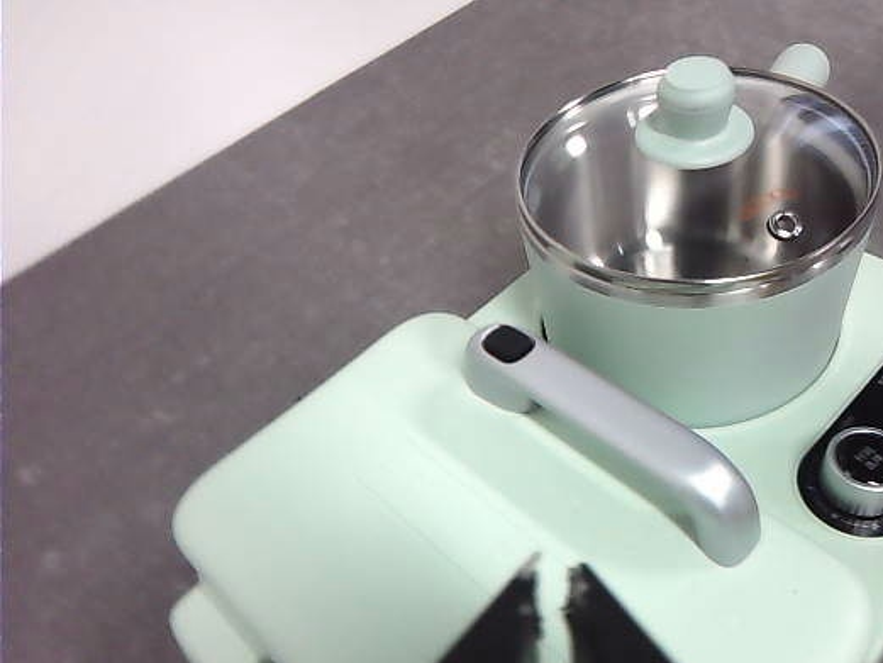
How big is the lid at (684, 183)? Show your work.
True size ≈ 15.3 cm
Edge pixels: (518, 209), (878, 153)
Size in the image = √((878 − 518)² + (209 − 153)²) = 364 px
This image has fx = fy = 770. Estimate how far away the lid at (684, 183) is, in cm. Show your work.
Depth = focal length × true size ÷ size in the image = 770 × 15.3 ÷ 364 = 32.4 cm
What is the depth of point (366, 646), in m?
0.283
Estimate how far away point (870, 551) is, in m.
0.316
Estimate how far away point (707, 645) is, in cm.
26.6
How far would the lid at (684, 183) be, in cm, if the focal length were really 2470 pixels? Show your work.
Depth = focal length × true size ÷ size in the image = 2470 × 15.3 ÷ 364 = 103.8 cm
